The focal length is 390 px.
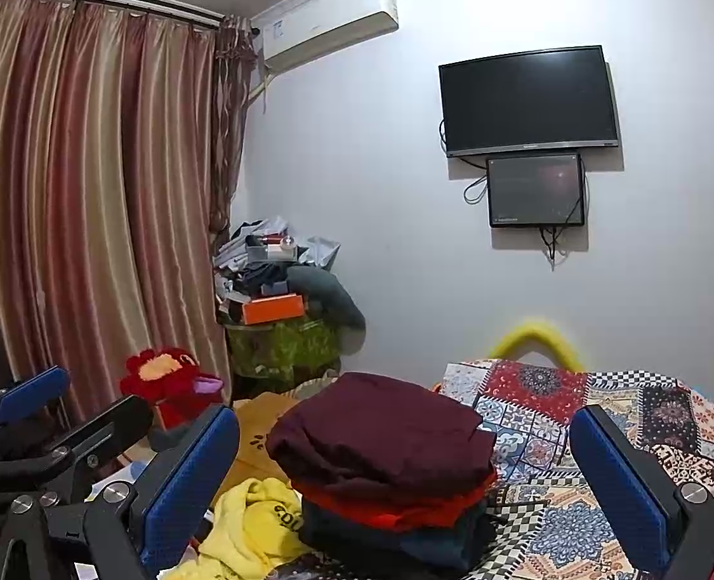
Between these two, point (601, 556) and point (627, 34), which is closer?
point (601, 556)

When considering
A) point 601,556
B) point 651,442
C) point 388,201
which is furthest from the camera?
point 388,201

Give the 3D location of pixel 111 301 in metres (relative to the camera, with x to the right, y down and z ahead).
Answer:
(-1.121, 0.045, 1.522)

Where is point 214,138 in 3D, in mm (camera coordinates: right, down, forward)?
(-842, -873, 2050)

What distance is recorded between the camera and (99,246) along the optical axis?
58.34 inches

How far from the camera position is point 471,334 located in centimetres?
171.4

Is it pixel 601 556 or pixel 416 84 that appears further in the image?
pixel 416 84

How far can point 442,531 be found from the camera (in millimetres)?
418

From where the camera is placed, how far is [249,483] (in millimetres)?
684

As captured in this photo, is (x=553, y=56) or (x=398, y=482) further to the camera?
(x=553, y=56)

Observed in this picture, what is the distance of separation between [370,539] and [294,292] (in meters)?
1.392

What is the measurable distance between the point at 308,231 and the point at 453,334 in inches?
37.61

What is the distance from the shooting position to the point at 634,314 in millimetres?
1290

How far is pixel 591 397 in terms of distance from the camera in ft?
2.568

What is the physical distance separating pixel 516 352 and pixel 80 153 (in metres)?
2.181

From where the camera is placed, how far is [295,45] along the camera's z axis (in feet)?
6.074

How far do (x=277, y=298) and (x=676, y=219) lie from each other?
1710 mm

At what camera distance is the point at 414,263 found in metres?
1.813

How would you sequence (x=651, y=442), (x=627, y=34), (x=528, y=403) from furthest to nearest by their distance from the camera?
(x=627, y=34) > (x=528, y=403) > (x=651, y=442)

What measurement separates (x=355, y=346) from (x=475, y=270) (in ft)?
2.547

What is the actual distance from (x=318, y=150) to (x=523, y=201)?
1.127 metres

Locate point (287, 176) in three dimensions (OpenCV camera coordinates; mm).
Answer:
(-405, -647, 2156)

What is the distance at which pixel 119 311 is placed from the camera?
154.6 centimetres
